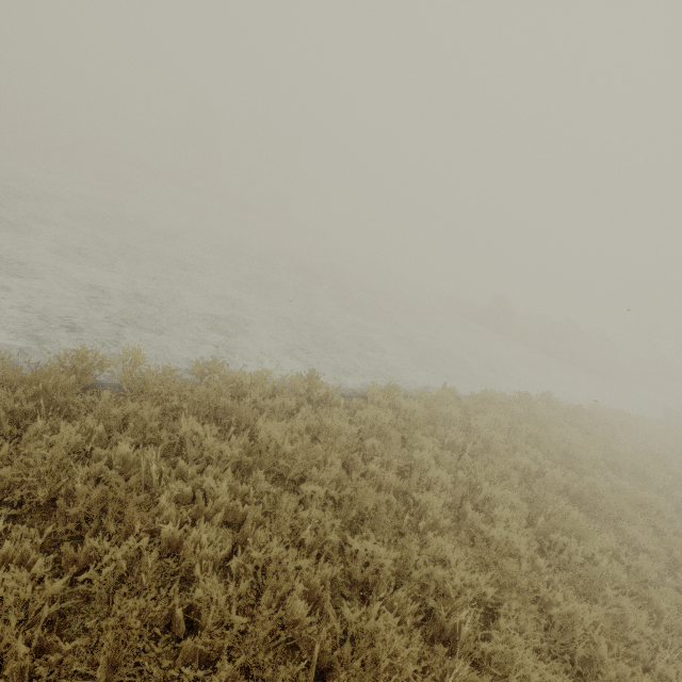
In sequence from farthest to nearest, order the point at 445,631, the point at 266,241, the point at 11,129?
the point at 11,129, the point at 266,241, the point at 445,631

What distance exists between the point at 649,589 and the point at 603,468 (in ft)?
13.2

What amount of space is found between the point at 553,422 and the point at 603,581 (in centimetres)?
584

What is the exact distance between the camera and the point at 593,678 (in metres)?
3.48

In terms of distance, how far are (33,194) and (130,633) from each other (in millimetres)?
18481

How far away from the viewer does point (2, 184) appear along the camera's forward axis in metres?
13.8

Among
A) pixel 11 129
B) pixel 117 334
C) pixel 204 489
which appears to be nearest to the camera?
pixel 204 489

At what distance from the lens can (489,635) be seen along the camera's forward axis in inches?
145

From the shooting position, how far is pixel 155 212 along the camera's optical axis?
21.6 m

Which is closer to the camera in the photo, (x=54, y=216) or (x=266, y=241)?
(x=54, y=216)

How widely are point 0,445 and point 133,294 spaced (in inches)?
235

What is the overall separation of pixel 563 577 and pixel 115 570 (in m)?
5.33

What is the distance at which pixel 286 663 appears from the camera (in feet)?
9.30

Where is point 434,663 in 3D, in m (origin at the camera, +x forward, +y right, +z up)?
(3.05, 0.84, -2.89)

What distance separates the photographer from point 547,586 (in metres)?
4.58

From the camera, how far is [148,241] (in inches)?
562

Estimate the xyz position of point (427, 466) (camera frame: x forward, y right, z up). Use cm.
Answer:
(600, 153, -220)

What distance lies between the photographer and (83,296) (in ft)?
25.4

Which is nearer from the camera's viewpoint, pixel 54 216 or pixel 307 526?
pixel 307 526

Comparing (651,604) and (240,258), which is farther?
(240,258)

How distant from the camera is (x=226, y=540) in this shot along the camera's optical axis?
10.5 ft
